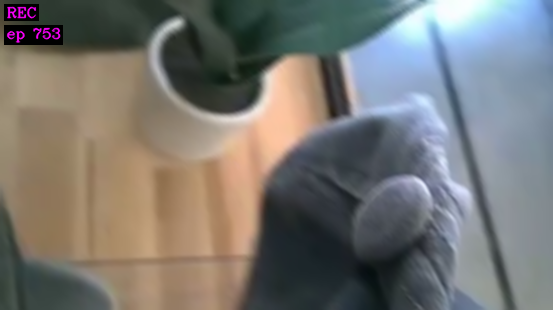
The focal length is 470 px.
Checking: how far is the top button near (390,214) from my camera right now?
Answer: About 85 mm
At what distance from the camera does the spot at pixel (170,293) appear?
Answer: About 370 mm
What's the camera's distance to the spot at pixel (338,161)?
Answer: About 113 mm
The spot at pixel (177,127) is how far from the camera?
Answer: About 382 mm
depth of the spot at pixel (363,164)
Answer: About 108 mm
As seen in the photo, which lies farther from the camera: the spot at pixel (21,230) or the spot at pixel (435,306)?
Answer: The spot at pixel (21,230)
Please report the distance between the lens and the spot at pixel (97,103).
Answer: About 410 mm
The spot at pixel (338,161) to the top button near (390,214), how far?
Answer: About 31 mm
